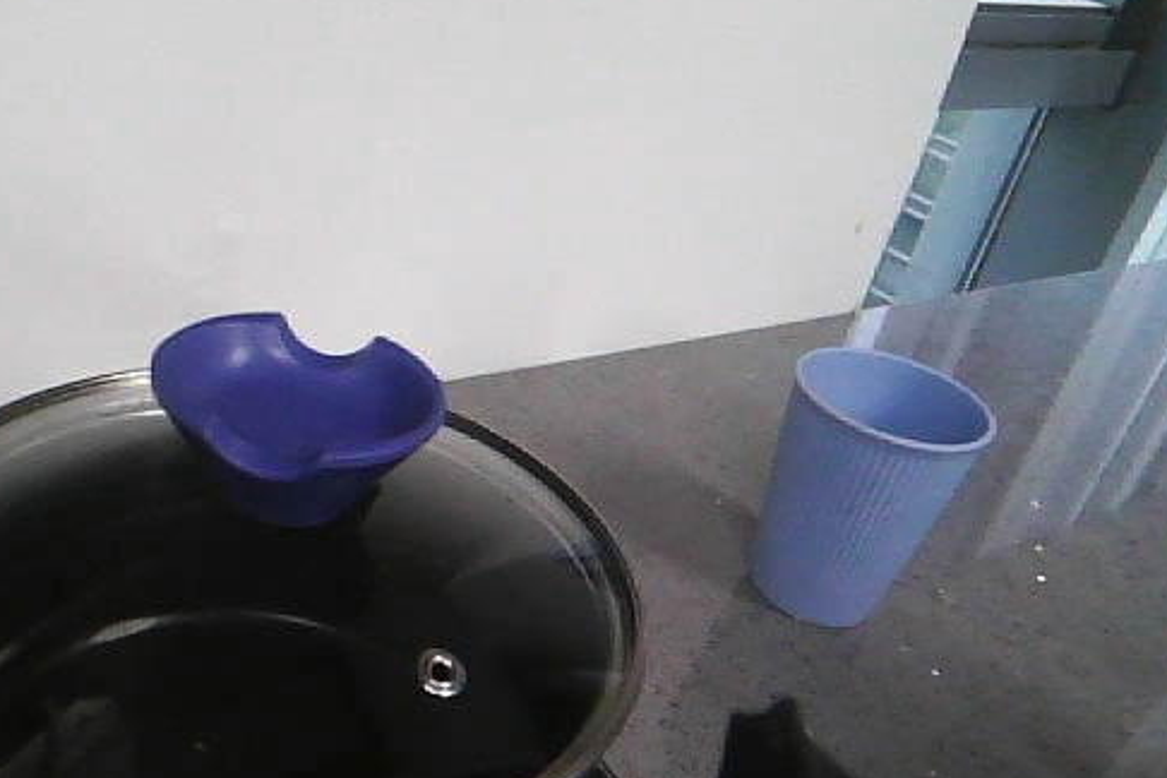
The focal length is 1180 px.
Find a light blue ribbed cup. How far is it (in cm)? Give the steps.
Position in the image: (868, 519)
Edges: (837, 624), (906, 359)
Size in the image = sqrt((906 - 837)**2 + (624 - 359)**2) = 274 px
Physical size ~ 12.1 cm
Depth = focal length * physical size / size in the image = 1180 * 12.1 / 274 = 52.1 cm
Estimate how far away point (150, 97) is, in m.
0.467
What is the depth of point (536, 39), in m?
0.557
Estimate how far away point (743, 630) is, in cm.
51.3
